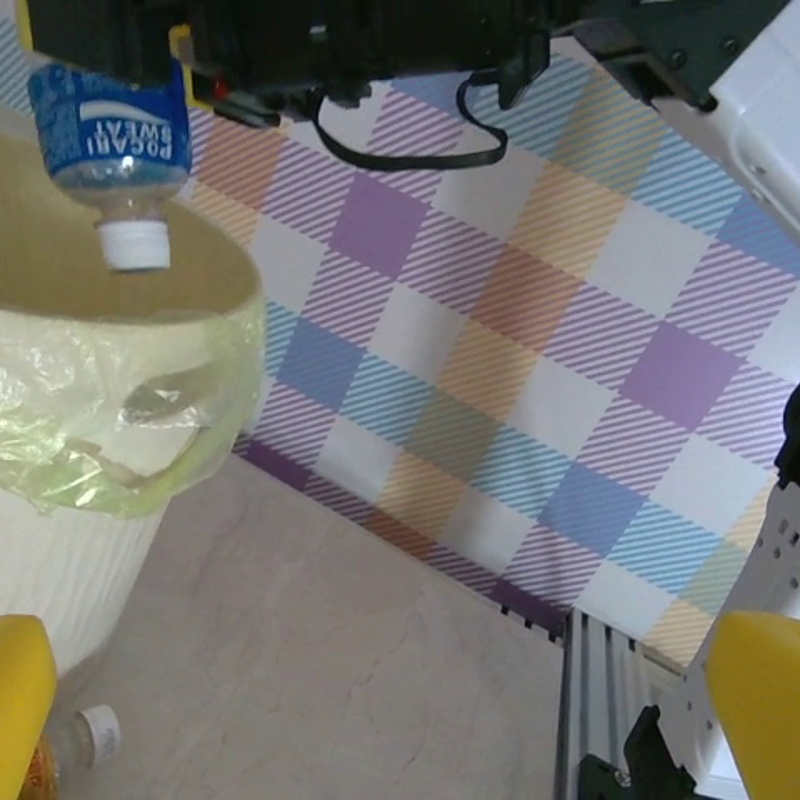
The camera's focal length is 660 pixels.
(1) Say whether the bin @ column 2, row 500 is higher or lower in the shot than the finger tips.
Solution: higher
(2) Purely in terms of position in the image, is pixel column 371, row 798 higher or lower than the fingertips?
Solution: lower
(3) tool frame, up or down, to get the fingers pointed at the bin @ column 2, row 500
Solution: down
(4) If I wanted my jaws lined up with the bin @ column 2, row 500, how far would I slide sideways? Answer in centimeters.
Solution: 15.6 cm to the left
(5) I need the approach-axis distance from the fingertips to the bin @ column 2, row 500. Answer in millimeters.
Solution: 159 mm
